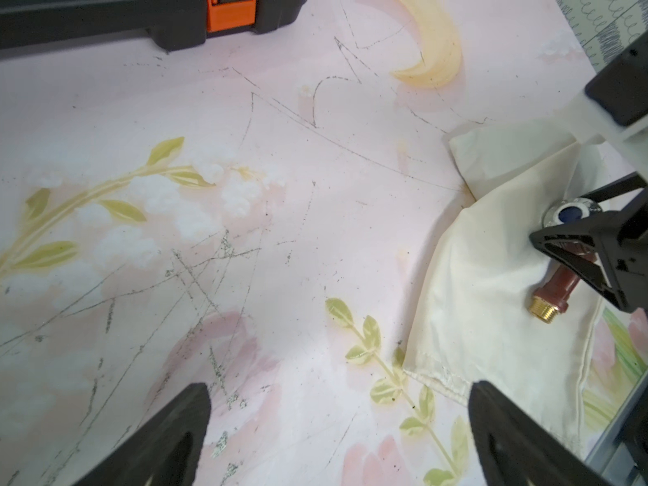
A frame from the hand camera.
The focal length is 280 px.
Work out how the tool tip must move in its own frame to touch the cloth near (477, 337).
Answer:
Right 124 millimeters / down 96 millimeters / forward 122 millimeters
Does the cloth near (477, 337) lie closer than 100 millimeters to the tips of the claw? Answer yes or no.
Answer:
No
